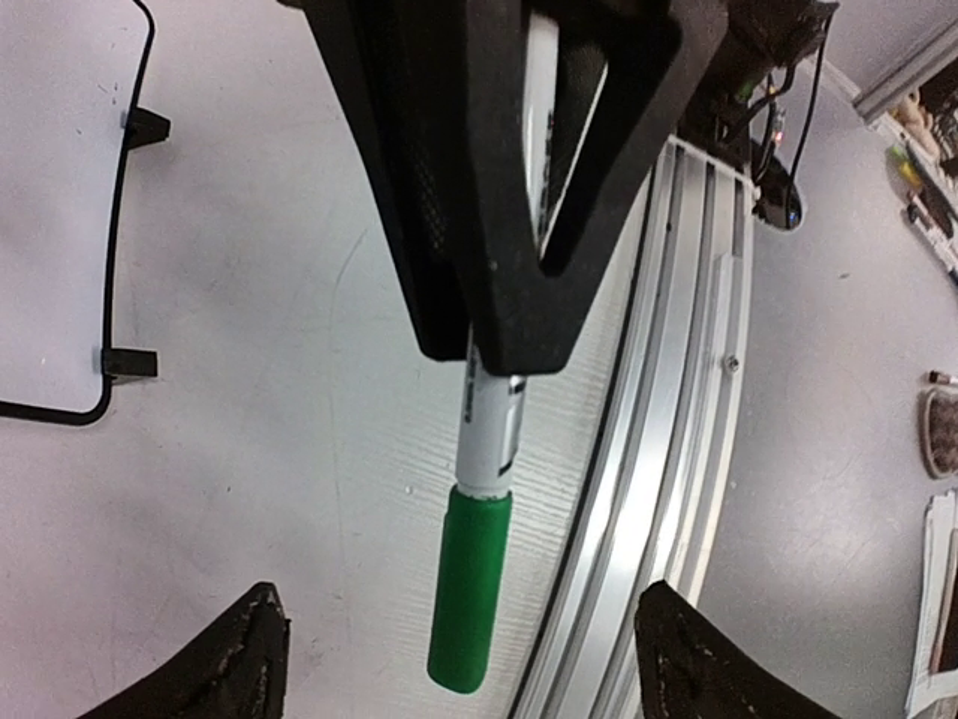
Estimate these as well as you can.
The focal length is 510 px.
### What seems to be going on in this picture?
A black gripper is holding a marker with a green cap above a table.

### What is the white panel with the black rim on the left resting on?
a pale tabletop

### Does the aluminium rail @ 674,390 lie on the left-hand or right-hand side of the gripper? Format: JSON
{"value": "right"}

### How far are the pincers' tips from the marker @ 488,427, in cm? Format: JSON
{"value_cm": 4.4}

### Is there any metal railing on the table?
yes, silver metal rails

